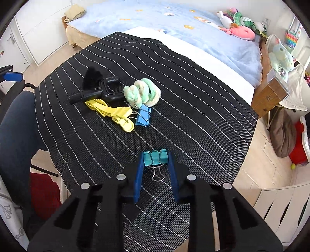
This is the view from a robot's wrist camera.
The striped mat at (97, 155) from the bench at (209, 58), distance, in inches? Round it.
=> about 11 inches
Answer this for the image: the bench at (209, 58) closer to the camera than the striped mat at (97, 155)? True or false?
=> false
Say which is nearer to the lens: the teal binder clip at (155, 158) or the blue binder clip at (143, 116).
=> the teal binder clip
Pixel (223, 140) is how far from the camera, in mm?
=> about 142 millimetres
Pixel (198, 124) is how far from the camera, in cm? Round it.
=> about 15 centimetres
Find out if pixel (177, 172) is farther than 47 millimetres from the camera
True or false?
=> true
